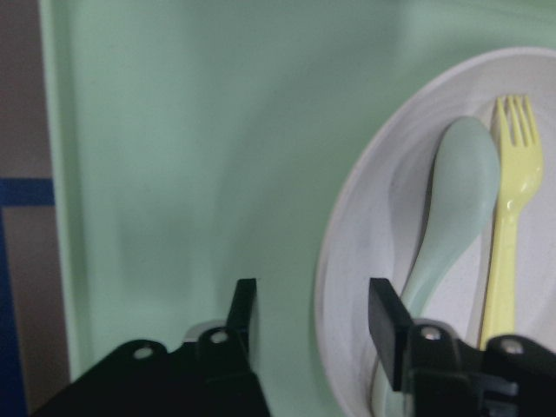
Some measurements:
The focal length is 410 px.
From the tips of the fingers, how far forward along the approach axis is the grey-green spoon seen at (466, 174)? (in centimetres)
2.6 centimetres
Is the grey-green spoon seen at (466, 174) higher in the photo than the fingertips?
yes
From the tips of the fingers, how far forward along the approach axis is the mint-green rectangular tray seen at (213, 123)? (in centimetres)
0.9 centimetres
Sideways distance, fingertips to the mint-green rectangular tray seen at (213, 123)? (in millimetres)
39 millimetres to the left
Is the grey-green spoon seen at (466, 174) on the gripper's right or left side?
right
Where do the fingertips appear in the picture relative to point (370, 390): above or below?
above
